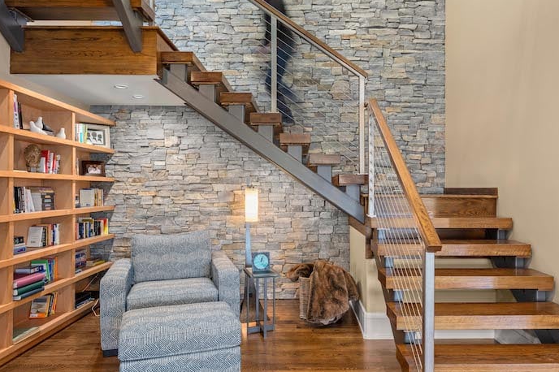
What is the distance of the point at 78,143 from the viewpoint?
3.83 metres

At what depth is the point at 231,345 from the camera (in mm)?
2573

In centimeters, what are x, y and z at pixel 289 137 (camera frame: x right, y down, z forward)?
(9, -41, 344)

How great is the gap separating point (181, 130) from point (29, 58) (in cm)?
168

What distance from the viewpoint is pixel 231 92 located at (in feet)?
11.6

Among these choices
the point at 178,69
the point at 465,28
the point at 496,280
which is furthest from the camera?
the point at 465,28

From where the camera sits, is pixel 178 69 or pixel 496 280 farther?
pixel 178 69

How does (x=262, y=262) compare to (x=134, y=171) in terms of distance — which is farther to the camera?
(x=134, y=171)

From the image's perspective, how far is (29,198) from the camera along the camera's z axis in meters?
3.29

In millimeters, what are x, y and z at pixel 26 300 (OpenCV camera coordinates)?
(-1912, 869, 3055)

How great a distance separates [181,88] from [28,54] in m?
1.15

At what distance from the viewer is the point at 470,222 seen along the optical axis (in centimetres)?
313

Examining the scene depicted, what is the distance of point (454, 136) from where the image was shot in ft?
14.1

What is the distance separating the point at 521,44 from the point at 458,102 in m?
1.09

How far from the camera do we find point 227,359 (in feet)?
8.39

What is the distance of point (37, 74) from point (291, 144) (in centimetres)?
207

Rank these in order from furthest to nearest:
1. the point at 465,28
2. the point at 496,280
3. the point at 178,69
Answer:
the point at 465,28 → the point at 178,69 → the point at 496,280

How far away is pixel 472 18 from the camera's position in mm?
3939

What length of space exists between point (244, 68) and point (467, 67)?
234 cm

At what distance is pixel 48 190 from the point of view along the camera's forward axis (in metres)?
3.65

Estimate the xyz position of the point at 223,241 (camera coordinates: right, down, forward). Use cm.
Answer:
(-64, 63, 454)

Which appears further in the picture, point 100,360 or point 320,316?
point 320,316

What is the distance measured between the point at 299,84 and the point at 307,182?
4.88 ft
